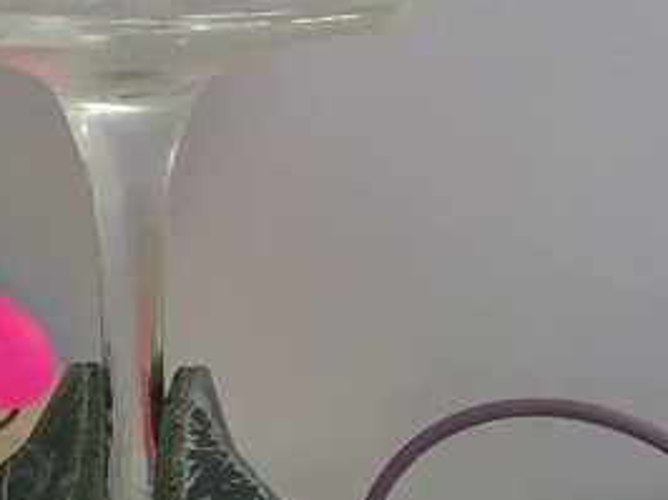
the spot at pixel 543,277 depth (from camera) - 0.832 m
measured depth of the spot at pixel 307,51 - 0.842 m
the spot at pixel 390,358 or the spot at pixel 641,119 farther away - The spot at pixel 390,358
